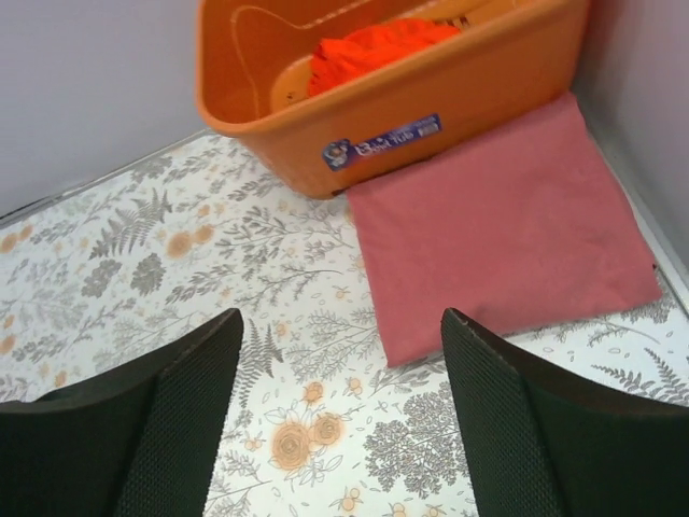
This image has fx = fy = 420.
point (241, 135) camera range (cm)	37.5
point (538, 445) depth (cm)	7.5
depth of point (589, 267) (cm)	36.1
